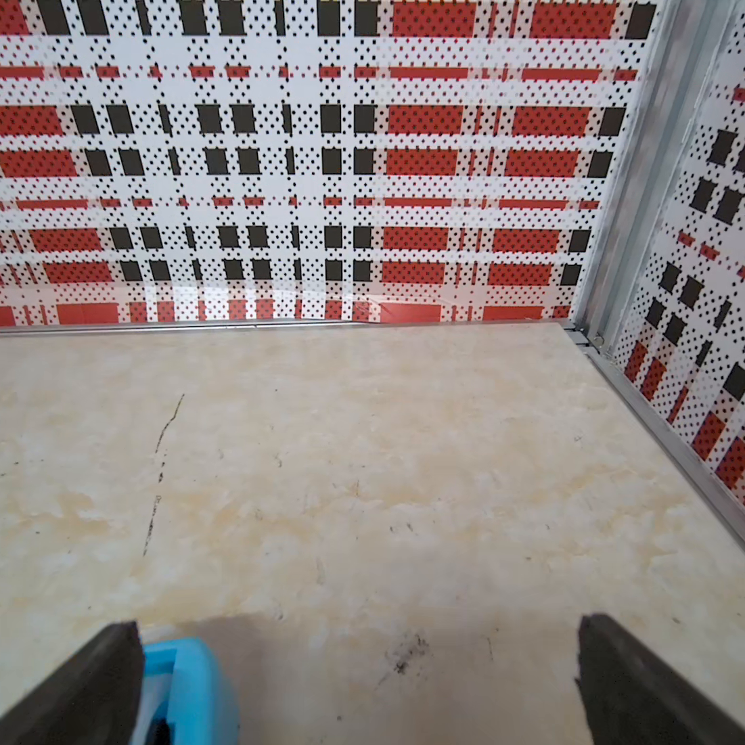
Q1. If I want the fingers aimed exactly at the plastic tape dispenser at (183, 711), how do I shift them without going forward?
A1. left: 5.9 cm; down: 7.6 cm

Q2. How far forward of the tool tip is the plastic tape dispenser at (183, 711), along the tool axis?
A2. 3.5 cm

